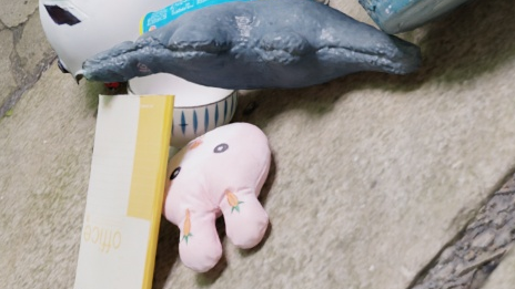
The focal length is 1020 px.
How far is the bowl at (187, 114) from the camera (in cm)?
106.5
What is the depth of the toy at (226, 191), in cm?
94.0
